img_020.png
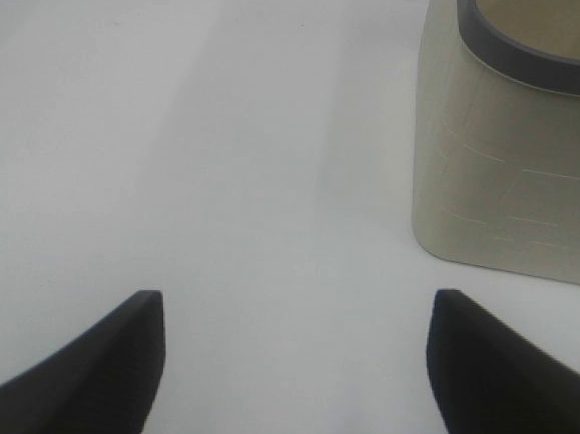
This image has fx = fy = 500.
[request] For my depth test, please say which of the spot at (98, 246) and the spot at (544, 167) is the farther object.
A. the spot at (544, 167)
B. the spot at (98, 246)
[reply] B.
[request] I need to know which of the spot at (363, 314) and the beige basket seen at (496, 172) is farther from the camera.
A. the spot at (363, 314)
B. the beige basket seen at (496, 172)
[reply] A.
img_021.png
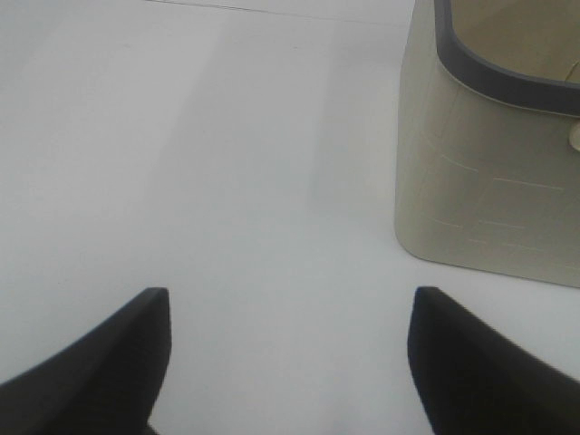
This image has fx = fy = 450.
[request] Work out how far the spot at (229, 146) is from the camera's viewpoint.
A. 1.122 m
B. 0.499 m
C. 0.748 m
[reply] B.
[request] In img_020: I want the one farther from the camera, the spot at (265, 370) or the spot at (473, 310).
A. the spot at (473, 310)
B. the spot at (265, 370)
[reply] B.
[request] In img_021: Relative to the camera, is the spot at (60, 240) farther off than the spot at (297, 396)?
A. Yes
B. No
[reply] A.
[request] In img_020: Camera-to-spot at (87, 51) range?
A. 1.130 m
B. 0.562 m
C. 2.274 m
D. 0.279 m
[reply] B.
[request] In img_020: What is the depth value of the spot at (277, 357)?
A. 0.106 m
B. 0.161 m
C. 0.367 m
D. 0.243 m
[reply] C.
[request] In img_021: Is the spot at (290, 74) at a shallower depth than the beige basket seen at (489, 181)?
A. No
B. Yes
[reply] A.
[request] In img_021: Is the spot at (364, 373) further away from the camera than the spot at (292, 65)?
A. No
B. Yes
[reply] A.
